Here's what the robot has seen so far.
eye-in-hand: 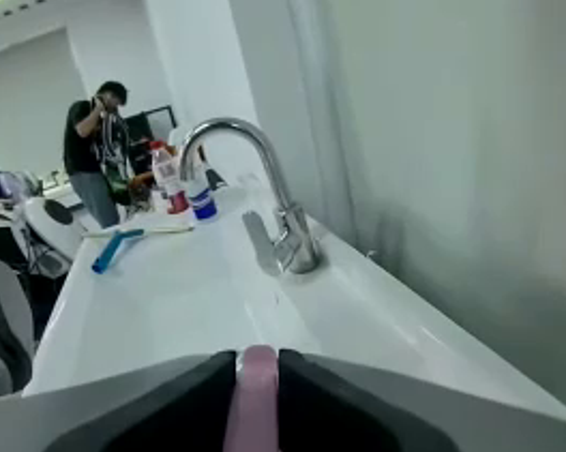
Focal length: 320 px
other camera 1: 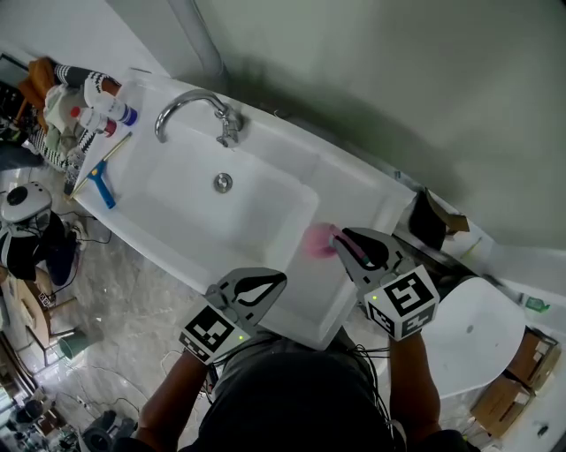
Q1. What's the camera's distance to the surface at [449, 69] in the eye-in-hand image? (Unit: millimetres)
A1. 389

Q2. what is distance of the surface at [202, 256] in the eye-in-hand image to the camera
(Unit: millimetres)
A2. 659

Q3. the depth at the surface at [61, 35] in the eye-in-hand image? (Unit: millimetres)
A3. 2971

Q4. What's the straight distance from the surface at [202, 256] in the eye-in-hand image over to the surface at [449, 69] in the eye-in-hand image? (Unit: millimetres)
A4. 553

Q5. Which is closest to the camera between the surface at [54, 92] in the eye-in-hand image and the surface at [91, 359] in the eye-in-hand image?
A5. surface at [91, 359] in the eye-in-hand image

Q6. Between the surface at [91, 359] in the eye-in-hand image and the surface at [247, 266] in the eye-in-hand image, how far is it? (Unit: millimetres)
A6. 304

